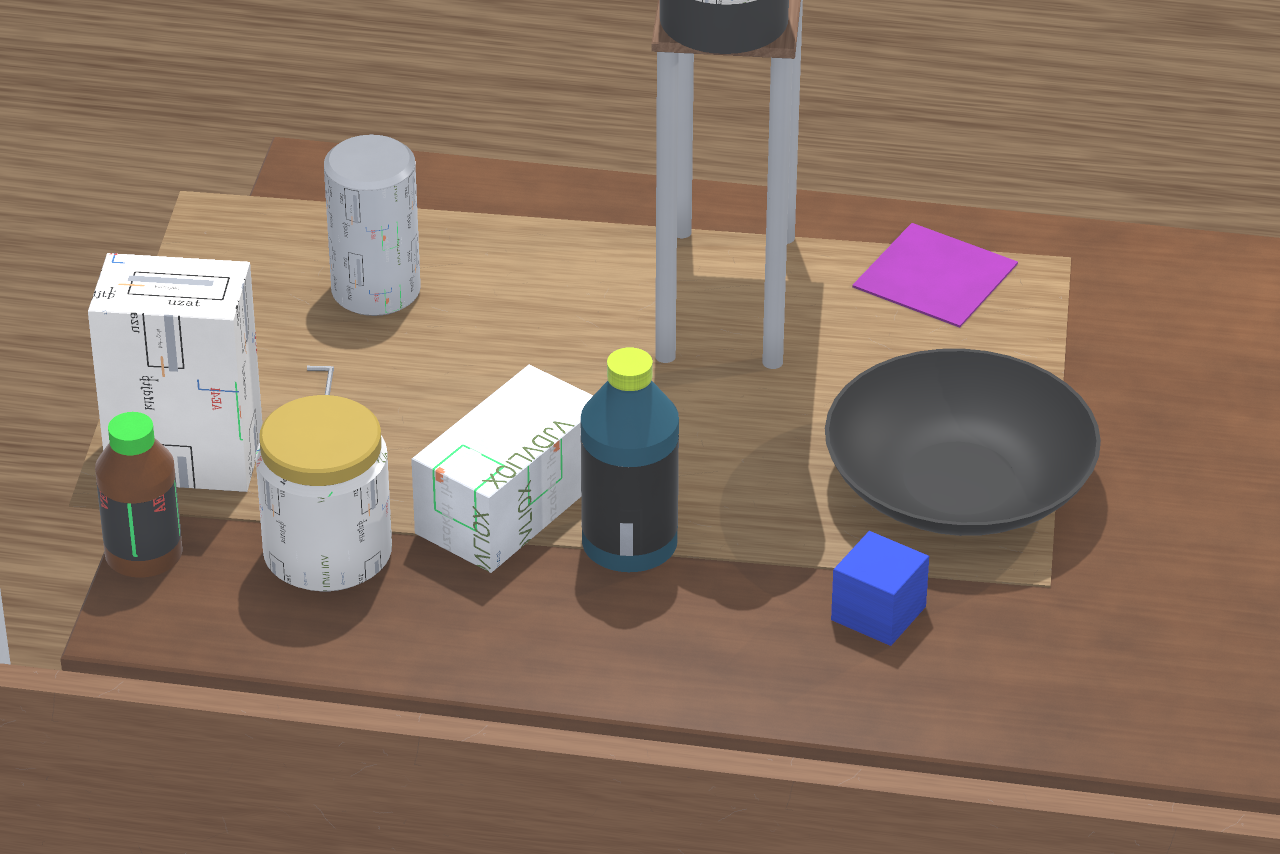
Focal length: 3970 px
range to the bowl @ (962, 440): 2.8 meters
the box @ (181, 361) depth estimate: 2.7 meters
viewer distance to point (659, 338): 2.9 meters
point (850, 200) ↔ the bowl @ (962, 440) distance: 0.3 meters
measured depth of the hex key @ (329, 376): 2.9 meters
